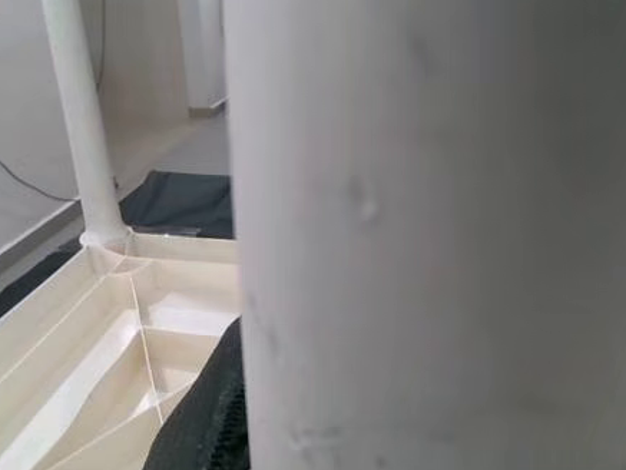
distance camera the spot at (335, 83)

49mm

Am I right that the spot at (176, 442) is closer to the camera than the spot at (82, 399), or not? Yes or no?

Yes

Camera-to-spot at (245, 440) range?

72mm

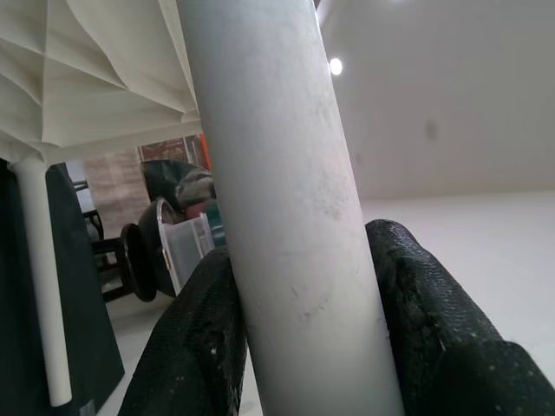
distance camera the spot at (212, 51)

66mm

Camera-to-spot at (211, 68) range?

66mm

